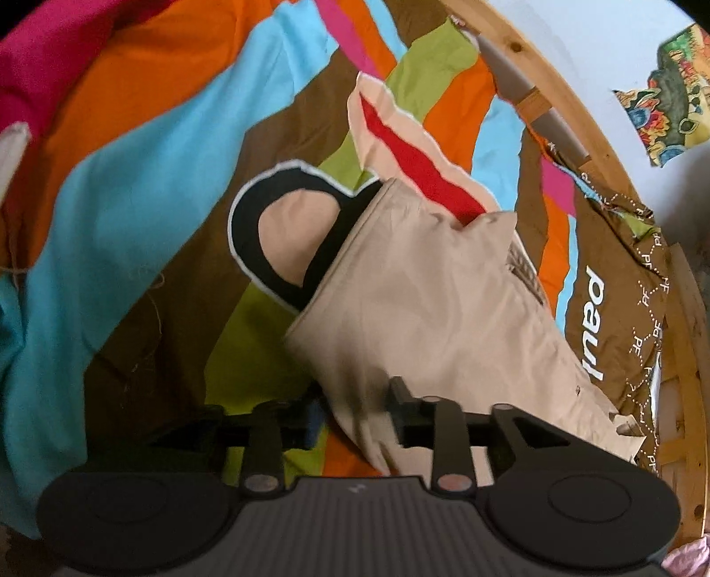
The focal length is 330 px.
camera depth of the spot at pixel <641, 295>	47cm.
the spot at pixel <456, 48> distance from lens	33cm.
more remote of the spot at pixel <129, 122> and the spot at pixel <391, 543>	The spot at pixel <129, 122>.
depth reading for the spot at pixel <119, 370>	10cm.
